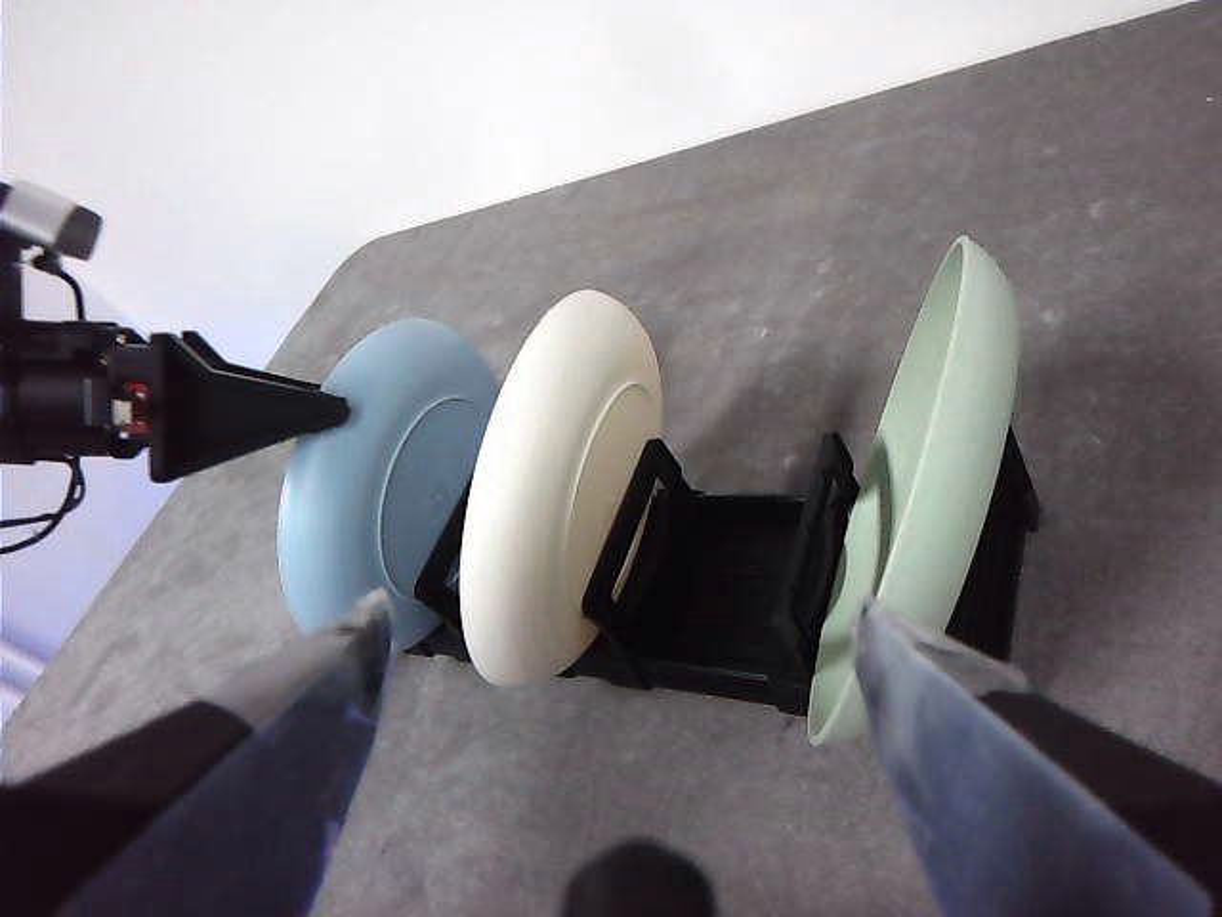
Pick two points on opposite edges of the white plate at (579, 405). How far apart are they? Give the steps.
Real size ~ 18.4 cm
Edges: (493, 682), (615, 300)
Size in pixels = sqrt((615 - 493)**2 + (682 - 300)**2) = 401 px
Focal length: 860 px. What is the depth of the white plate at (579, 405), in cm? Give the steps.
Distance from the camera = focal length * real size / size in pixels = 860 * 18.4 / 401 = 39.5 cm
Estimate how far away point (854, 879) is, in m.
0.35
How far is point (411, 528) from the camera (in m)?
0.49
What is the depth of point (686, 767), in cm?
42.0
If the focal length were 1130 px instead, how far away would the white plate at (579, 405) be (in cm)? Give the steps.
Distance from the camera = focal length * real size / size in pixels = 1130 * 18.4 / 401 = 51.9 cm
